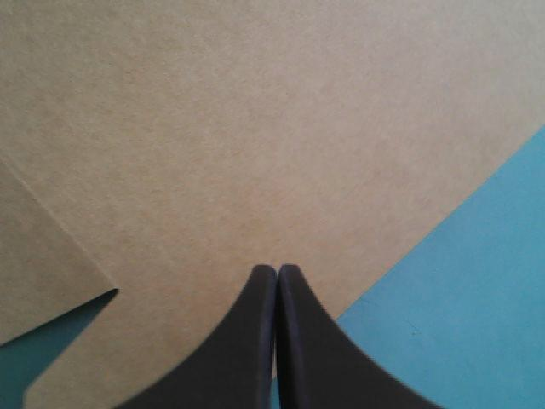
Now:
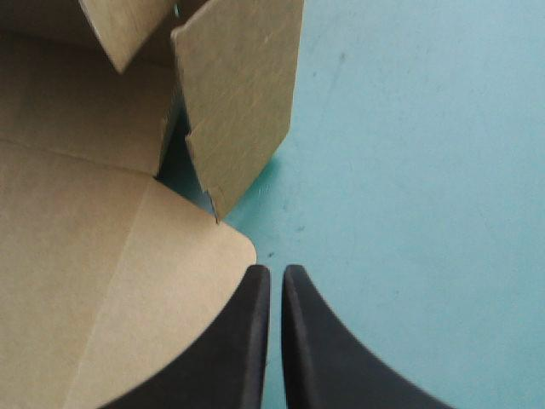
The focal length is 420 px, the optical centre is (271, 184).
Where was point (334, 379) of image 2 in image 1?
on the gripper
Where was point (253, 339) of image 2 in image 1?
on the gripper
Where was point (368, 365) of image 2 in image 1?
on the gripper
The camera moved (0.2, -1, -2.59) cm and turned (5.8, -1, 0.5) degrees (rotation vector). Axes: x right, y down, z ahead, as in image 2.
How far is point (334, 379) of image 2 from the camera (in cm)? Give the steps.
Same point in image 1: it moves with the camera, so can't triangulate
Depth ~ 6.7 cm
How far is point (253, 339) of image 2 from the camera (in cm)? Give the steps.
Same point in image 1: it moves with the camera, so can't triangulate
Depth ~ 8.1 cm
